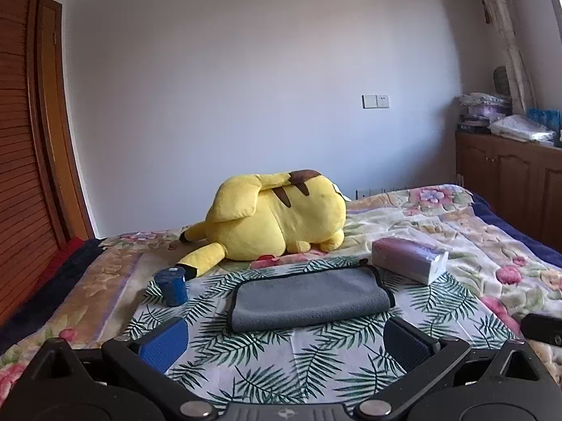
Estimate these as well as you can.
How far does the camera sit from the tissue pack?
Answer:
Roughly 597 mm from the viewpoint.
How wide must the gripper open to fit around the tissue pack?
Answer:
78 mm, roughly.
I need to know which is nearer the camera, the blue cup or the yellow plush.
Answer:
Going with the blue cup.
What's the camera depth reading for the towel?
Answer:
Close to 561 mm.
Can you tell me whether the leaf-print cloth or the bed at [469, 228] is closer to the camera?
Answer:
the leaf-print cloth
